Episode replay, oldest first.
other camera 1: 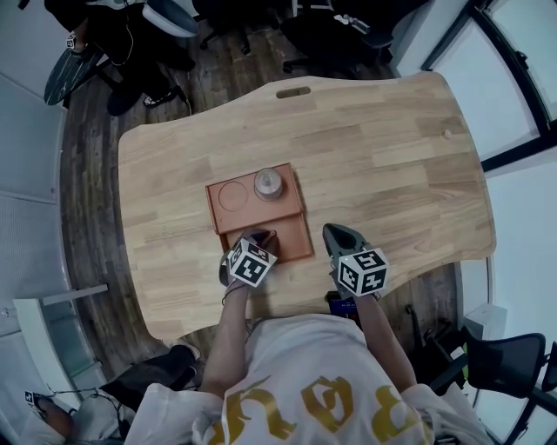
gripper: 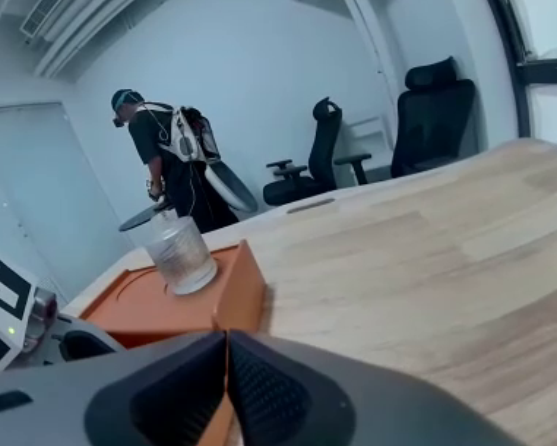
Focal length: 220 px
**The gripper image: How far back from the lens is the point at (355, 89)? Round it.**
1.7 meters.

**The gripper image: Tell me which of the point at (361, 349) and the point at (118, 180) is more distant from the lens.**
The point at (118, 180).

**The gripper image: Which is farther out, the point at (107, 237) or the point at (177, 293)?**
The point at (107, 237).

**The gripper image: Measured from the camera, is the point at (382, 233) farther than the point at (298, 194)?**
Nope.

